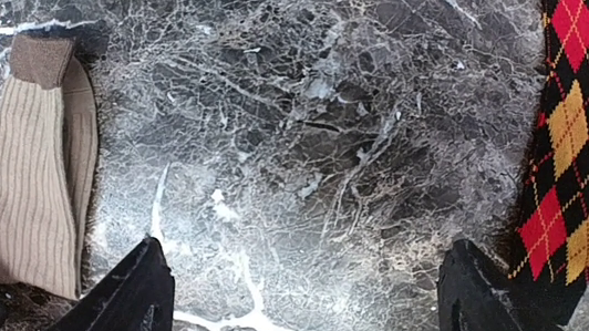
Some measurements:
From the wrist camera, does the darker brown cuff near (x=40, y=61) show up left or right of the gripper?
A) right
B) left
B
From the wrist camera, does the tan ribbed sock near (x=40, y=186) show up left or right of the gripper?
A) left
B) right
A
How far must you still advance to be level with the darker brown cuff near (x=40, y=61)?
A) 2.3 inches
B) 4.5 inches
B
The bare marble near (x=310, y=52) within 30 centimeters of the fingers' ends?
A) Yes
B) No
A
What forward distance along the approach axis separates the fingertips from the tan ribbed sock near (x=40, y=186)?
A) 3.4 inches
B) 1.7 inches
A
